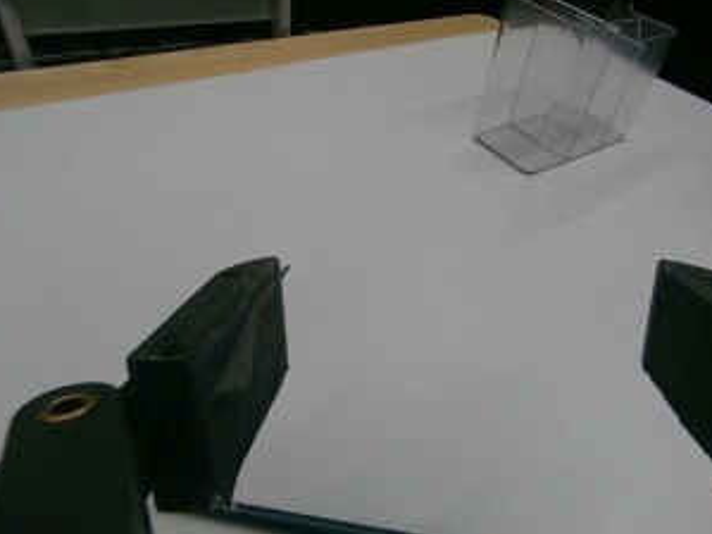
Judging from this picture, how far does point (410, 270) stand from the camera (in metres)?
0.269

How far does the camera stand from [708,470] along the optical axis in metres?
0.197

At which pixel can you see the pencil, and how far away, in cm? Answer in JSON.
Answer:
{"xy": [339, 530], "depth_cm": 17.1}

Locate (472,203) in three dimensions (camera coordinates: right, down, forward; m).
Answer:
(0.073, -0.039, 0.318)

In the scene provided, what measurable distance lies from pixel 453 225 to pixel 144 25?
1628 mm

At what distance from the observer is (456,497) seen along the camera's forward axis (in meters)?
0.184

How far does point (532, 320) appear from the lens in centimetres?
24.9

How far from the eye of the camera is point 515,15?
1.005ft

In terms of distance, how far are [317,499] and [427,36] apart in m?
0.479

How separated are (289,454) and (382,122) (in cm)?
26.0

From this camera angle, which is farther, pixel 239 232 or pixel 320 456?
pixel 239 232

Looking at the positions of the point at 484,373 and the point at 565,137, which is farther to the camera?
the point at 565,137

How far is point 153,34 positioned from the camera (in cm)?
183.0

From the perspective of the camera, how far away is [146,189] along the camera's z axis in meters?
0.299

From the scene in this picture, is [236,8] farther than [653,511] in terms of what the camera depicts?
Yes

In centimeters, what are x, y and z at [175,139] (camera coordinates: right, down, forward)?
(-11.2, -8.0, 33.9)

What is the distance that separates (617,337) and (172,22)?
5.705ft

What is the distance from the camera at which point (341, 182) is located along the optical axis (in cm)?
32.2
